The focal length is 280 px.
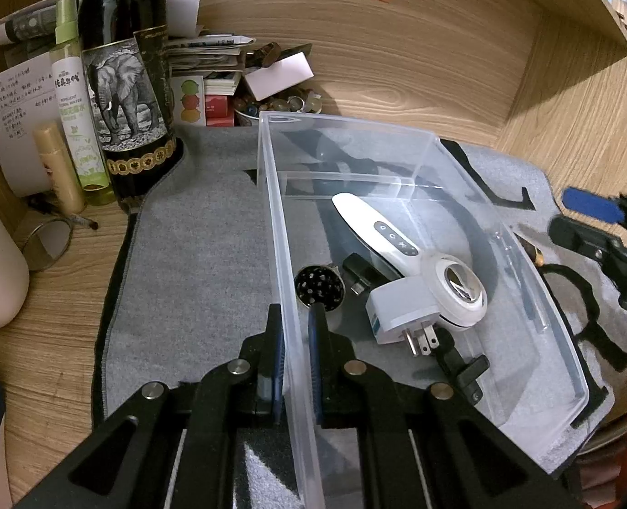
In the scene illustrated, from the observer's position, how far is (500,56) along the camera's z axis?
0.324 meters

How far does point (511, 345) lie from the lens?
0.184m

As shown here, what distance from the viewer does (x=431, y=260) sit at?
7.31 inches

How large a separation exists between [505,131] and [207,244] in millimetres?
591

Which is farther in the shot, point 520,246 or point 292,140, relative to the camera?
point 292,140

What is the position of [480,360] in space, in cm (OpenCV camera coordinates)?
(10.5, 6.7, 14.5)

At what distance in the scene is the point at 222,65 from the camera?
208mm

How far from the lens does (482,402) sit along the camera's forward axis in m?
0.155

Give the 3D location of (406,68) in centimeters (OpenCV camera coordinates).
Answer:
(14.7, -28.1, 34.3)

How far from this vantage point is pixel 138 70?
0.431 feet

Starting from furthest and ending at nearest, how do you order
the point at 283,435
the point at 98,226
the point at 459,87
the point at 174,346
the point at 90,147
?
the point at 459,87
the point at 98,226
the point at 90,147
the point at 174,346
the point at 283,435

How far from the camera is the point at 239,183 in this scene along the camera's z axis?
247 mm

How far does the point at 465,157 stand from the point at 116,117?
447 millimetres

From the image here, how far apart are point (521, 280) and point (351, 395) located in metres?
0.152

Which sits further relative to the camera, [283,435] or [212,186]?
[212,186]

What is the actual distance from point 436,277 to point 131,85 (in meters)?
0.245

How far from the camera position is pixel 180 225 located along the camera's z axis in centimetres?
20.7

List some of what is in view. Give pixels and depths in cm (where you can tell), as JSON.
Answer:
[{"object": "wooden worktop", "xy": [52, 335]}, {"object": "clear plastic bin", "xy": [394, 148]}, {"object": "grey mat", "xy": [202, 240], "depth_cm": 20.4}, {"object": "small tan tube", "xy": [59, 167]}, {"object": "green spray bottle", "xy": [77, 112], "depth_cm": 15.1}, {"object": "dark wine bottle", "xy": [127, 80], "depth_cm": 13.1}]
